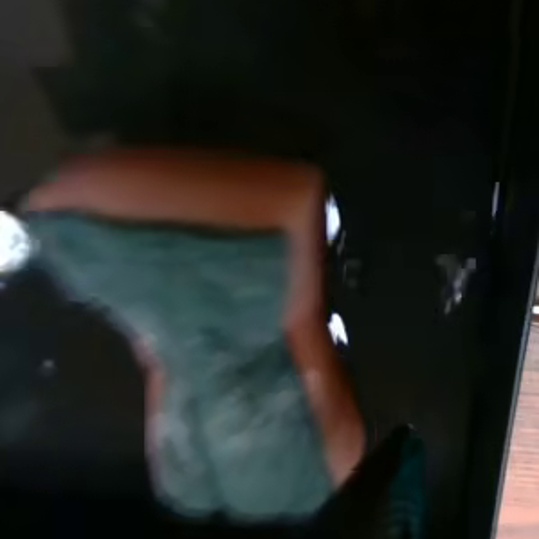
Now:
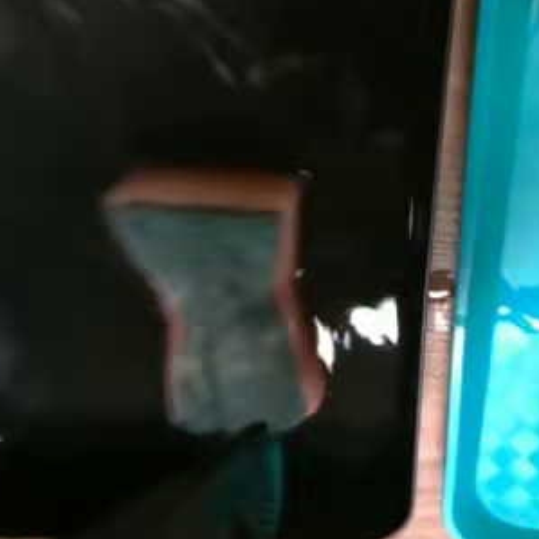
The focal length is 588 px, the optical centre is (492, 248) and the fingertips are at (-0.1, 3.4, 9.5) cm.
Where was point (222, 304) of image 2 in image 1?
[206, 358]
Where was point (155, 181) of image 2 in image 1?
[101, 174]
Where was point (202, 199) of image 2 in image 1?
[168, 208]
